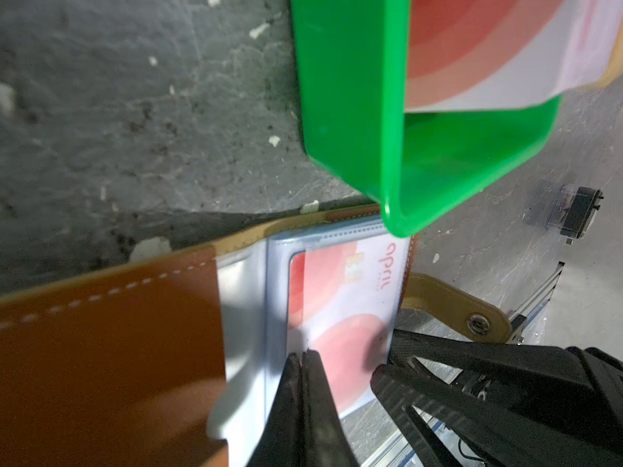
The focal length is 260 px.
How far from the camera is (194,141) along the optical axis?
2.52 inches

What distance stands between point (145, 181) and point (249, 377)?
0.069 meters

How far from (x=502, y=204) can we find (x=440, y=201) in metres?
0.191

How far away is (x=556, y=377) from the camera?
112 millimetres

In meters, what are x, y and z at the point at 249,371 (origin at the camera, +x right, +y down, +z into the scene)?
(-0.022, 0.045, 0.092)

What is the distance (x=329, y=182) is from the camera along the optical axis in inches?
3.76

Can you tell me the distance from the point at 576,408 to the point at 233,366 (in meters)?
0.140

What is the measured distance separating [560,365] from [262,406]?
12.6 centimetres

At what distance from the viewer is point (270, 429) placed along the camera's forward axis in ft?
0.209

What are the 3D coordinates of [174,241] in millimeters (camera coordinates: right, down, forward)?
(-37, 2, 69)

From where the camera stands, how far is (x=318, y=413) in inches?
2.70

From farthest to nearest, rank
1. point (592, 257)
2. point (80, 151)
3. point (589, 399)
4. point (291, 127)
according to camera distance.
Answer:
point (592, 257), point (589, 399), point (291, 127), point (80, 151)

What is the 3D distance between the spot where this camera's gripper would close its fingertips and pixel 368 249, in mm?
49

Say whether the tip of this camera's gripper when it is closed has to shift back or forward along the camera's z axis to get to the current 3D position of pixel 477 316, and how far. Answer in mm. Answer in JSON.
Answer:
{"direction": "forward", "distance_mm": 34}

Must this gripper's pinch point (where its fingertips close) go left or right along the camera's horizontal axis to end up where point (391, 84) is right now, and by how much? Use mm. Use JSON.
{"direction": "right", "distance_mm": 17}

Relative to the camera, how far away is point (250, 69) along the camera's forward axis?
0.066m

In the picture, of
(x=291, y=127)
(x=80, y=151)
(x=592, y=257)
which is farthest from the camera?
(x=592, y=257)

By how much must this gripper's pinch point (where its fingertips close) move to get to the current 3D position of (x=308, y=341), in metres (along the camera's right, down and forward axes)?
(0.002, -0.009, 0.002)

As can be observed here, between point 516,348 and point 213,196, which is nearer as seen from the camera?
point 213,196

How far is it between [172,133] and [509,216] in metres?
0.268

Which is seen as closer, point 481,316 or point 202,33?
point 202,33

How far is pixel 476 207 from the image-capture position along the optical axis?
0.603 ft

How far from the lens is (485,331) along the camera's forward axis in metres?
0.130

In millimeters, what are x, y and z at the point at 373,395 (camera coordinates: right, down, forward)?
(31, 76, 135)

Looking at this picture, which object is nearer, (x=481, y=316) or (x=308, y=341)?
(x=308, y=341)

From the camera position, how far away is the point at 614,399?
108 mm

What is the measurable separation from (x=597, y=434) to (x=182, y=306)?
0.155 metres
